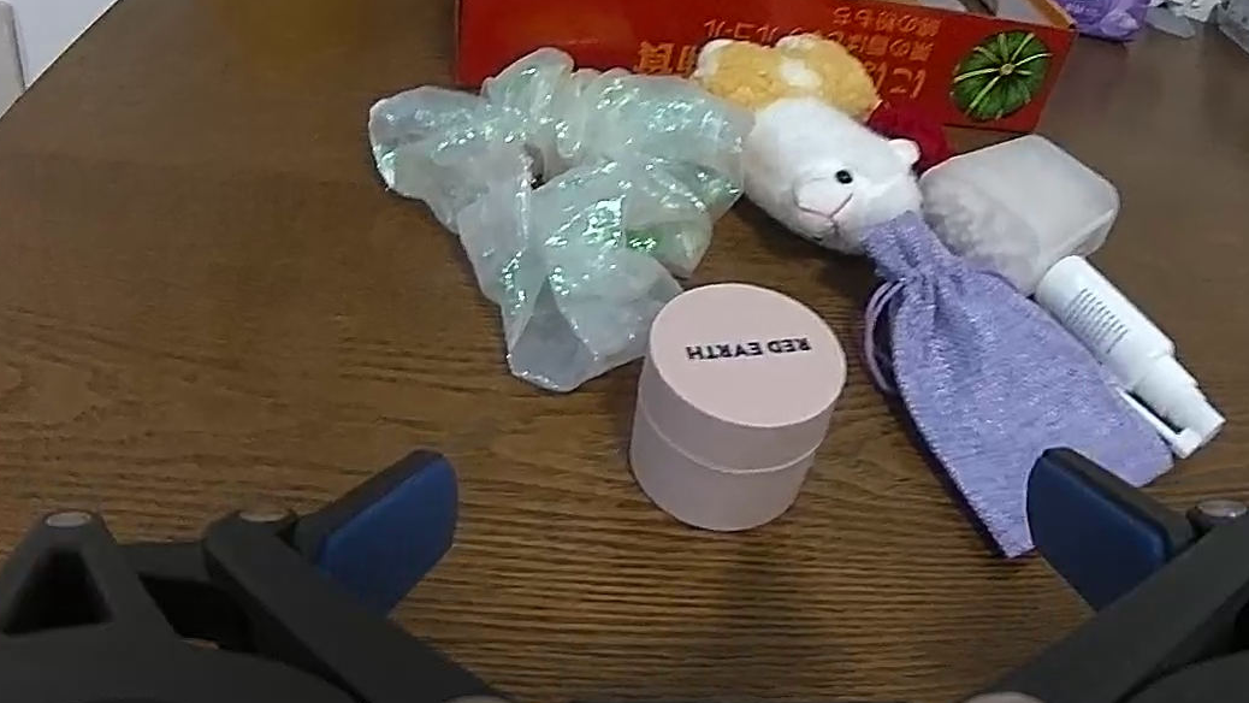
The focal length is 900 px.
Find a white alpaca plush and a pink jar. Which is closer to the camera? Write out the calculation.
White alpaca plush: pixel (832, 170), depth: about 34.8 cm
Pink jar: pixel (735, 423), depth: about 22.9 cm
Compare the depths: 22.9 < 34.8
Closer to the camera: pink jar
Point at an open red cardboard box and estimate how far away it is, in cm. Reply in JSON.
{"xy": [562, 6], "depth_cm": 40.8}
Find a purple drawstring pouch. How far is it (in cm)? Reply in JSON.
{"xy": [982, 393], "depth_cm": 31.5}
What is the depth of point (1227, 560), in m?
0.080
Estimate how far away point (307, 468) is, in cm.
24.3
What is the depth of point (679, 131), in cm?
33.3
